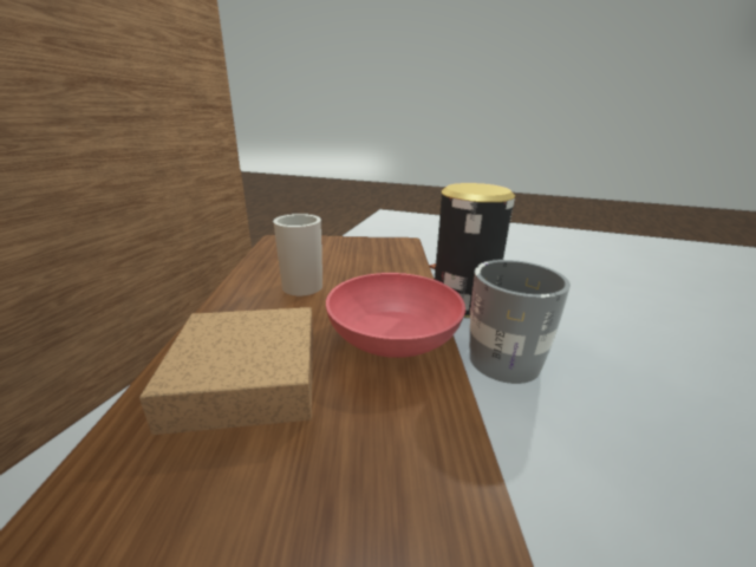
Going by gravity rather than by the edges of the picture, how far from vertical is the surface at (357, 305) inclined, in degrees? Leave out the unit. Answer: 44
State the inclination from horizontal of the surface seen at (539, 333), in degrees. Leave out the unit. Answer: 87
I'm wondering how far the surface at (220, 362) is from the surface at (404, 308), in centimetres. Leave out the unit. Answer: 18.1
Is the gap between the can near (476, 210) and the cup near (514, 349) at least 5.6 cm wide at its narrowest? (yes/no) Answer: No
